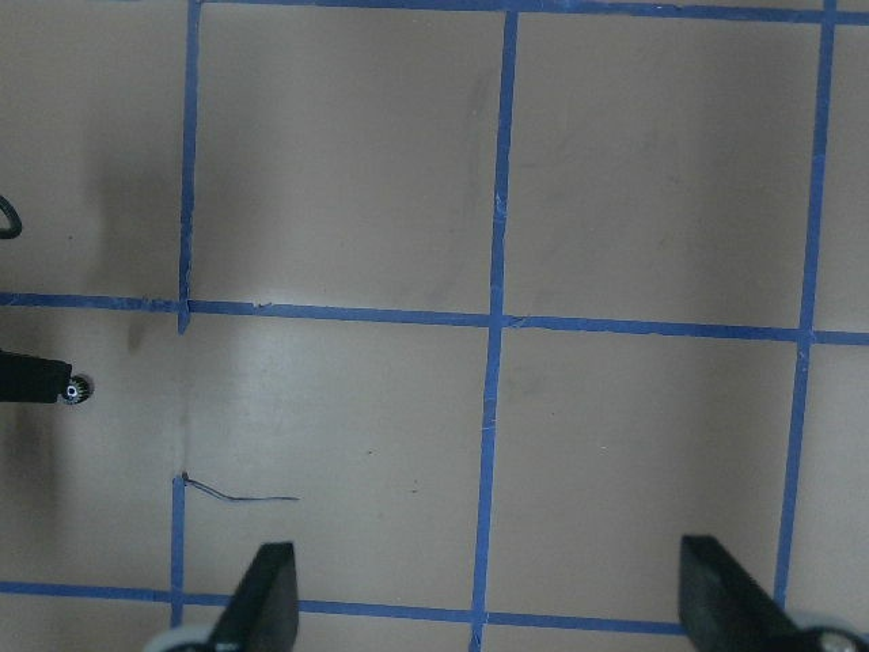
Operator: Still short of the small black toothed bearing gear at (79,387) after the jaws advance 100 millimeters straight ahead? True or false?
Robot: true
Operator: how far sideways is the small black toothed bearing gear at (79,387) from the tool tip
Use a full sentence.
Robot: The sideways correction needed to align the end effector with the small black toothed bearing gear at (79,387) is 295 millimeters to the left.
